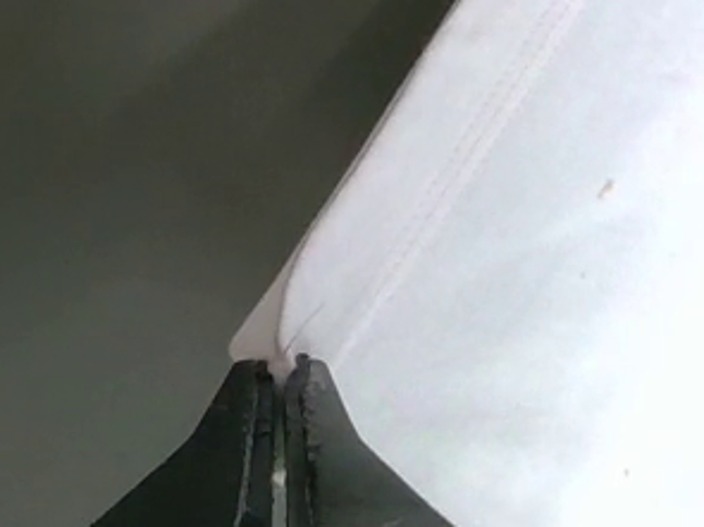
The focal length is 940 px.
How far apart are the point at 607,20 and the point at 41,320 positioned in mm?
132

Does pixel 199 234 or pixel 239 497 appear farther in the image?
pixel 199 234

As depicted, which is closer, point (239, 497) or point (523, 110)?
point (239, 497)

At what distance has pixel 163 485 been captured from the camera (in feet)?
0.302

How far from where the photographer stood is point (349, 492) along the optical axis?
90mm

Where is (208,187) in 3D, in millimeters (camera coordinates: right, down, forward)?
(-30, -16, 191)

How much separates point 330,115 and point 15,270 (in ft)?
0.237

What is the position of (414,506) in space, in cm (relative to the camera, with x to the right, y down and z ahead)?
(0.6, 2.3, 8.8)

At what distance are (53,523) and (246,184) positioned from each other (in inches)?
3.36

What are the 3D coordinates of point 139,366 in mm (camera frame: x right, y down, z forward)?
(-46, 22, 196)

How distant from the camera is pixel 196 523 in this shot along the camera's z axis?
8.2 cm

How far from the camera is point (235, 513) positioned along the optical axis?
0.084 meters

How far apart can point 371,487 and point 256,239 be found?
0.364 ft

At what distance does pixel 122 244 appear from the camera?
0.189 meters

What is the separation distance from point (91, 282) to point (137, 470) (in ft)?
0.145

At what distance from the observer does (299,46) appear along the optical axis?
0.190 metres

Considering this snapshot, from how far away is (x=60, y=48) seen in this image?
0.577 ft

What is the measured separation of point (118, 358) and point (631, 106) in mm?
120

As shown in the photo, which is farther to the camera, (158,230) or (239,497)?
(158,230)

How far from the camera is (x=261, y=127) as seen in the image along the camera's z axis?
0.629 ft

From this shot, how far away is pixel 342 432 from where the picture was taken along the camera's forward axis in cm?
10.8
